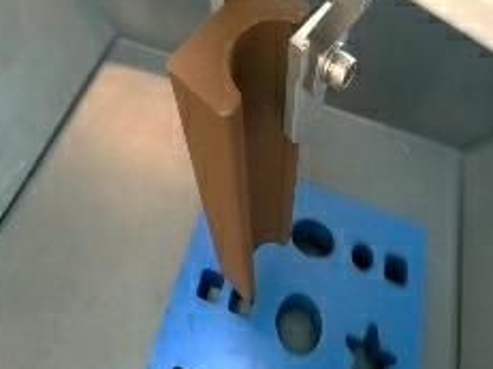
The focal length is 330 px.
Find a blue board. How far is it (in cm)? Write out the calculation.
Pixel: (359, 295)
Endpoints: (169, 308), (421, 308)
Span in the image = 421 - 169 = 252 px
Real span ~ 23.7 cm
Distance = focal length * real span / span in the image = 330 * 23.7 / 252 = 31.0 cm
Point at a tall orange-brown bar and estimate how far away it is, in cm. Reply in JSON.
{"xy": [229, 77], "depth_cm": 11.3}
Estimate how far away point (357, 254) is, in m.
0.35
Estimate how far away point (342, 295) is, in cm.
31.7
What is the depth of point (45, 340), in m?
0.35
